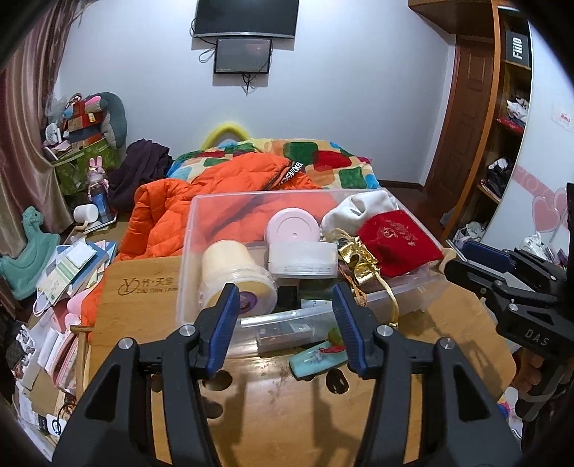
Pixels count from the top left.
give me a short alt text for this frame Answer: Black gripper fingers in front of a clear bin of assorted items on a wooden table in a cluttered bedroom.
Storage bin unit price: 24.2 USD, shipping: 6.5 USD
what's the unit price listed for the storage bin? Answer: The storage bin is listed at 24.2 USD per unit.
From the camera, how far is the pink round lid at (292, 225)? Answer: 9.2 inches
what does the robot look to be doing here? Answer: Probably sorting or picking items at a bin
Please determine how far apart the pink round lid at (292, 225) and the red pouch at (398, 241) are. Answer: 4.4 inches
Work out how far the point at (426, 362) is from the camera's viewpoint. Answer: 2.3 inches
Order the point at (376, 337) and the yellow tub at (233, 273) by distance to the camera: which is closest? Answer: the point at (376, 337)
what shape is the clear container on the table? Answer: It's a rectangular, open-topped box.
